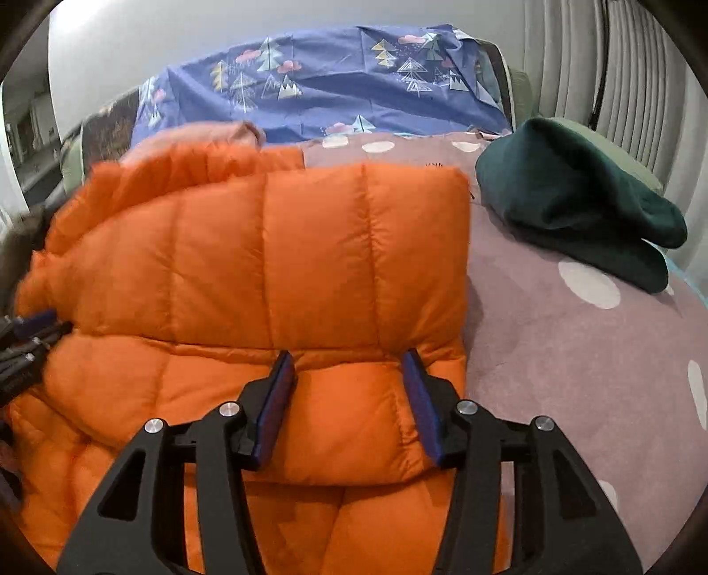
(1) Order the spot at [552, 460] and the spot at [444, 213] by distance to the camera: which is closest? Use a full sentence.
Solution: Depth-wise, of the spot at [552, 460] and the spot at [444, 213], the nearer is the spot at [552, 460].
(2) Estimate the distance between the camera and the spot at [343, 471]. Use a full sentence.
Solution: In this image, the depth of the spot at [343, 471] is roughly 3.2in.
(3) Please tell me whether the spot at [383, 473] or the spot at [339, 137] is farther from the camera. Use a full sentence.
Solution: In terms of distance to the camera, between the spot at [383, 473] and the spot at [339, 137] the larger belongs to the spot at [339, 137].
